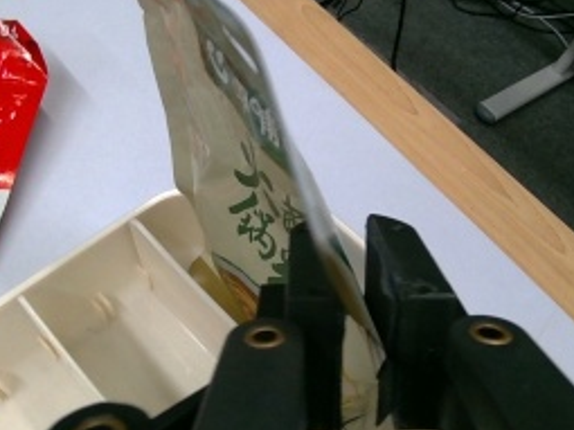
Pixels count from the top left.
Does the camera see the spot at 255,19 at a greater distance than the spot at 97,79?

Yes.

How much is the distance from the spot at 82,50 to the spot at 410,111? Tell me briefly.

~23.4 cm

I want to know how far the spot at 82,50 is from the camera. Answer in a sentence.

I'd estimate 32.3 cm.

Checking: how far is the spot at 550,257 from my camera right now? Tell me briefly.

Close to 31.9 cm.

Please report the distance between the lens and the spot at 422,413. Tell me briefly.

Roughly 7.6 cm.

Distance of the spot at 410,111 from the lens? Tell me briefly.

37.2 cm or so.

What's the depth of the spot at 178,210 in this frame? Answer in a sentence.

The depth is 21.7 cm.

